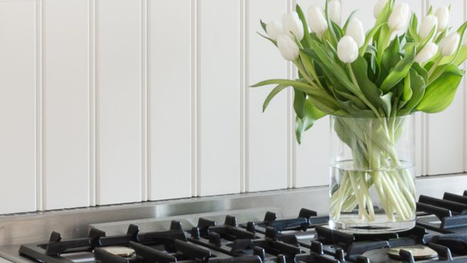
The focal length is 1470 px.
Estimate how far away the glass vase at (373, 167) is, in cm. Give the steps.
Edge pixels: (371, 117), (371, 233)
Physical size ≈ 22.4 cm
Size in the image = 233 − 117 = 116 px
Distance from the camera = focal length × physical size ÷ size in the image = 1470 × 22.4 ÷ 116 = 283.9 cm
